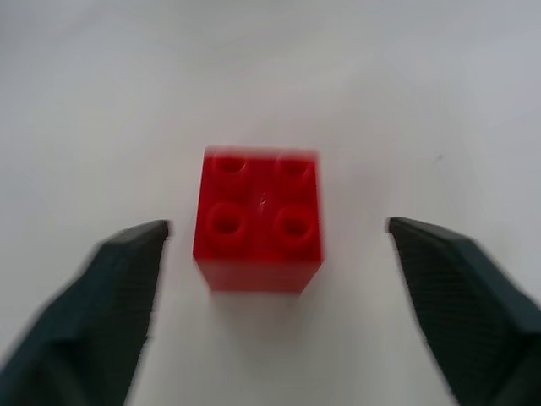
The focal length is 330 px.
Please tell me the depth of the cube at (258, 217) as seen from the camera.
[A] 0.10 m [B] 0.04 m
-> [A] 0.10 m
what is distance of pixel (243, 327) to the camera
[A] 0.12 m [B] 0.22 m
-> [A] 0.12 m
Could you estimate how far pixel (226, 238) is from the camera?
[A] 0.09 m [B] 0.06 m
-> [A] 0.09 m
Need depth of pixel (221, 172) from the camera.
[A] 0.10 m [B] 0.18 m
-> [A] 0.10 m
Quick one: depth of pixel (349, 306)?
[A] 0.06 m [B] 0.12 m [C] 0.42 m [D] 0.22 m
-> [B] 0.12 m
